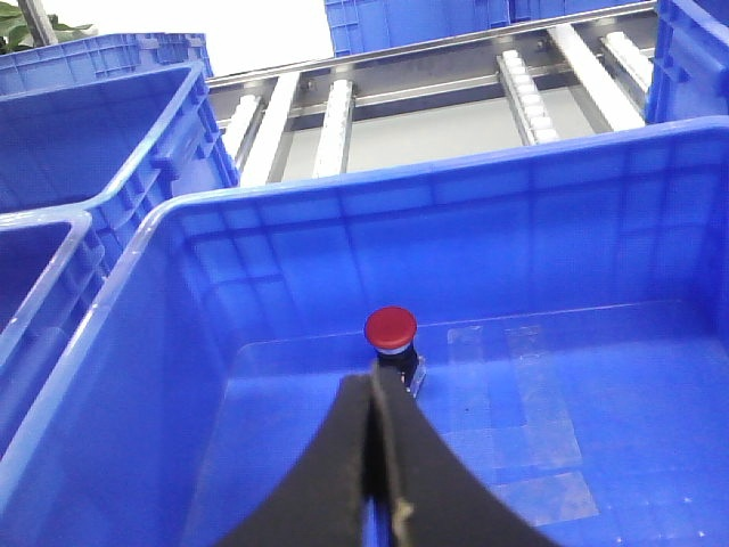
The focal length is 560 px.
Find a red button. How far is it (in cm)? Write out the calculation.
Location: (391, 327)
Opposite edges: (365, 328), (416, 328)
Size in pixels = 416 - 365 = 51 px
Physical size: about 3.8 cm
Depth = focal length * physical size / size in pixels = 560 * 3.8 / 51 = 41.7 cm
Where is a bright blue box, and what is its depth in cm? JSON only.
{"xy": [558, 268], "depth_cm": 45.0}
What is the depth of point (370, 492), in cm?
9.1
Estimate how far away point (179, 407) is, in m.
0.411
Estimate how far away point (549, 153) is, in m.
0.388
